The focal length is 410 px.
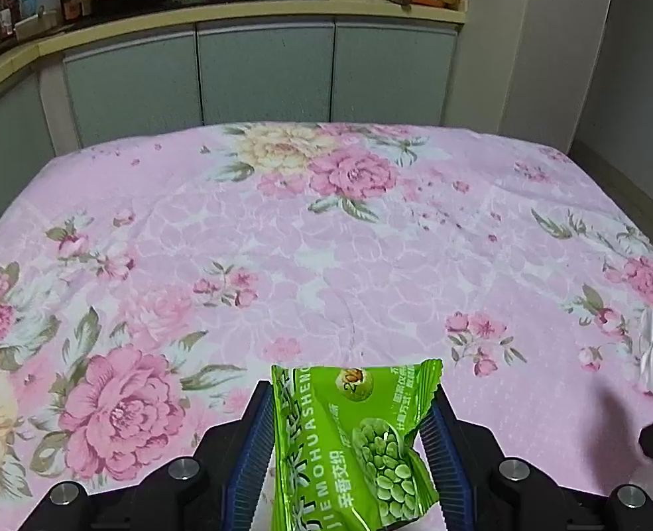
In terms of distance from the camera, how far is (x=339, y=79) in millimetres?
1074

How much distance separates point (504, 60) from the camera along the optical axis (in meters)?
0.896

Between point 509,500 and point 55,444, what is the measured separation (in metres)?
0.215

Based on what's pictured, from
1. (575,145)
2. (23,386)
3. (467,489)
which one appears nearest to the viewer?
(467,489)

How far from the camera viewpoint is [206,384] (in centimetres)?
20.6

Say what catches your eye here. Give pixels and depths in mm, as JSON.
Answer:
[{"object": "green snack wrapper", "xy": [352, 463], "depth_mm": 85}, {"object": "pink floral tablecloth", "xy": [279, 250], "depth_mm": 287}]

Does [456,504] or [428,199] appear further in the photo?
[428,199]

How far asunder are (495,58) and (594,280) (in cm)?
89.4

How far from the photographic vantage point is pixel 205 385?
0.205m

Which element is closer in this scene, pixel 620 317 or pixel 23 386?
pixel 23 386

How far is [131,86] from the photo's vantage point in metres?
0.916

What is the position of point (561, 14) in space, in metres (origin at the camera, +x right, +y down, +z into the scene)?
(0.587, -0.659, 0.775)

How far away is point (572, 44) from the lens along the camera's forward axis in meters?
0.837

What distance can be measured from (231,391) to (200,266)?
10.0 centimetres

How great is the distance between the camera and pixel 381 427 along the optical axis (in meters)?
0.096

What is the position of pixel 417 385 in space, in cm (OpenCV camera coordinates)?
(2.5, 3.3, 10.9)

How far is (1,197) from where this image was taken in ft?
2.100

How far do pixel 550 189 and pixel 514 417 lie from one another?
0.282 meters
